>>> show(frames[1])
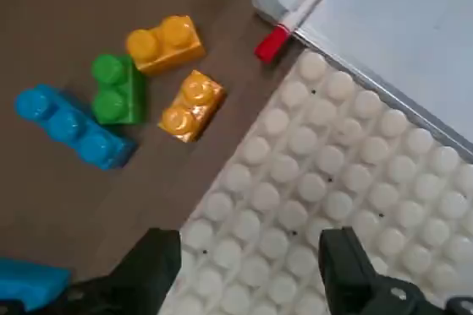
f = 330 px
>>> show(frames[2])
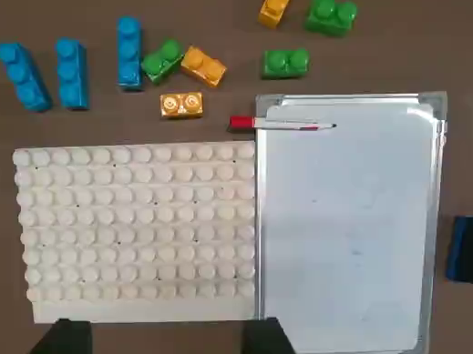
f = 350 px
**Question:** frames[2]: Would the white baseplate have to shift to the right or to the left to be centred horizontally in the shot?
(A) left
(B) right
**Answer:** B

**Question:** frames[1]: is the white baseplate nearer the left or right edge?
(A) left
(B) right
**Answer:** B

